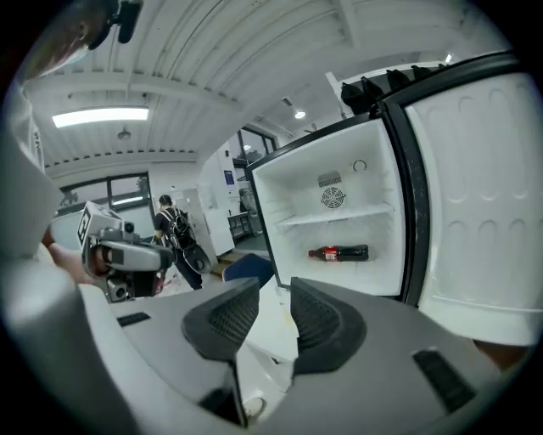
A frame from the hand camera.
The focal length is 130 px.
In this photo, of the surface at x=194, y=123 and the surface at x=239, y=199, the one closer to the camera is the surface at x=194, y=123.
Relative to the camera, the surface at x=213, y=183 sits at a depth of 3.07 meters.
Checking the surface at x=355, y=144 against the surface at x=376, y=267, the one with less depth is the surface at x=355, y=144.
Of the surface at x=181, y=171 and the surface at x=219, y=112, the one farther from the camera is the surface at x=181, y=171.
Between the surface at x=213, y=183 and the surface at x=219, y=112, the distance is 1.74 meters.
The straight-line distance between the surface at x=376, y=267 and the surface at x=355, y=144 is 0.39 meters.
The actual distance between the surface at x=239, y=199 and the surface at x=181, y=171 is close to 1.70 meters.
